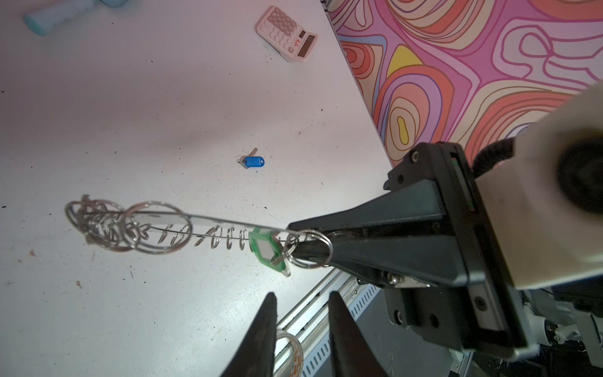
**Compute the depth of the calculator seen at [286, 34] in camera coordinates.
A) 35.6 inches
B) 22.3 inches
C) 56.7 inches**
B

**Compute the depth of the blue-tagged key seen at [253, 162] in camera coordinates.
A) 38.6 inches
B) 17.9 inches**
B

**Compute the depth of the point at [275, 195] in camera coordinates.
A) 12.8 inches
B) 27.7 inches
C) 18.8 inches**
C

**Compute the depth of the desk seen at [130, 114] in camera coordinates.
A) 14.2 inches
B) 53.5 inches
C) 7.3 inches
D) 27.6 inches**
A

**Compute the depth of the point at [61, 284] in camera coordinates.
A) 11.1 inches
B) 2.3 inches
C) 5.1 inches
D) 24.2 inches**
A

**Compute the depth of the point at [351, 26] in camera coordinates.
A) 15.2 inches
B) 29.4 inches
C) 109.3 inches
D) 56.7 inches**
B

